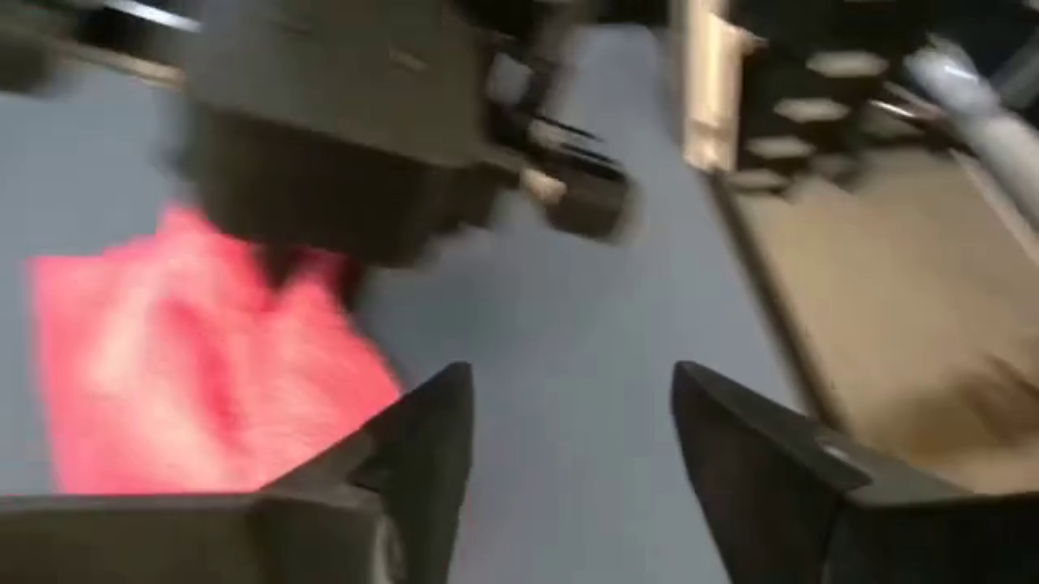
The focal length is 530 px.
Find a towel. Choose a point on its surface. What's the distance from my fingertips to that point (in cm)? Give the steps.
Where the fingertips would meet: at (572, 389), depth ~ 11.0 cm
Towel: at (197, 373), depth ~ 19.6 cm
Forward = object depth - fingertip depth = 19.6 - 11.0 = 8.6 cm
Right of the fingertips ~ -13.3 cm
Down from the fingertips ~ 1.0 cm
Distance = sqrt(forward**2 + right**2 + down**2) = sqrt(8.6**2 + (-13.3)**2 + 1.0**2) = 15.9 cm
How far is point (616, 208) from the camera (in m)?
0.174
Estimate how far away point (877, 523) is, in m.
0.053
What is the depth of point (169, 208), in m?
0.227
